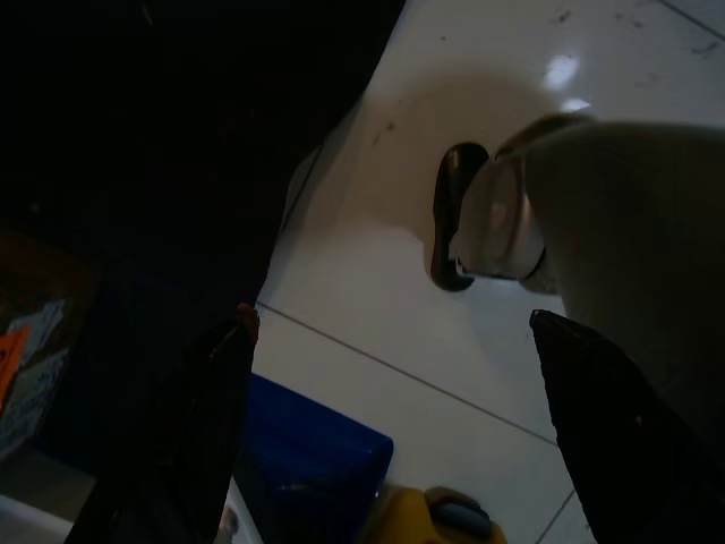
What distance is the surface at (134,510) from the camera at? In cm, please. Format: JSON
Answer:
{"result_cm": 6.2}
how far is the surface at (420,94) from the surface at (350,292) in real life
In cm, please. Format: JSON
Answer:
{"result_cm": 25.3}
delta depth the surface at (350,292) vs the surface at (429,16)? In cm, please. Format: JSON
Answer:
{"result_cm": 8.1}
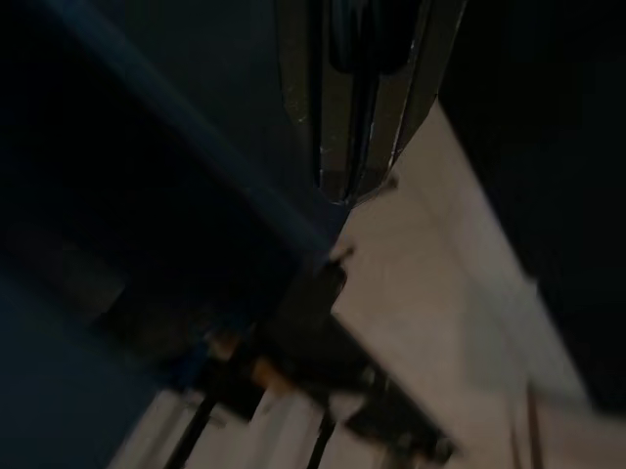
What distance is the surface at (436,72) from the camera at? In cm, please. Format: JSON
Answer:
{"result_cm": 6.9}
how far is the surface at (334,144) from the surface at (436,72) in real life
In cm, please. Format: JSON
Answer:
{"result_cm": 2.3}
